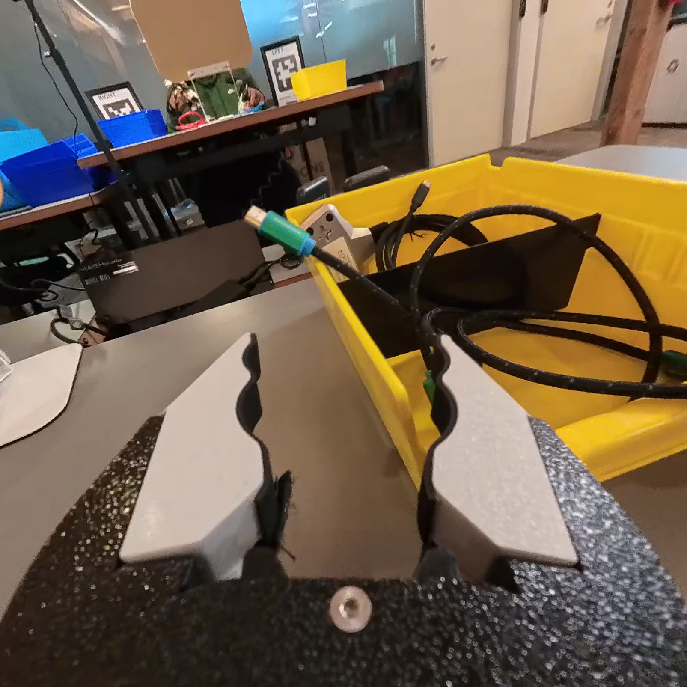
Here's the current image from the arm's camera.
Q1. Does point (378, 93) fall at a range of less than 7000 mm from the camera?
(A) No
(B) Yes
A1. (B) Yes

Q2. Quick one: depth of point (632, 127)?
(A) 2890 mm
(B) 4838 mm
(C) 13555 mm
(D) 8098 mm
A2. (A) 2890 mm

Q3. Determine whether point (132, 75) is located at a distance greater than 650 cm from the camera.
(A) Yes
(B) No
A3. (B) No

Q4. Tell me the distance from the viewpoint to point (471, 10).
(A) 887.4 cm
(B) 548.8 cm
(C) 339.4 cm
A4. (C) 339.4 cm

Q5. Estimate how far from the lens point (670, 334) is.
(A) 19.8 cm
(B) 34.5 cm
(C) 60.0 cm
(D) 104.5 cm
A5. (A) 19.8 cm

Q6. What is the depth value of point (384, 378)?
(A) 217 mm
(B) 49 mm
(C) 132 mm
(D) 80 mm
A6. (C) 132 mm

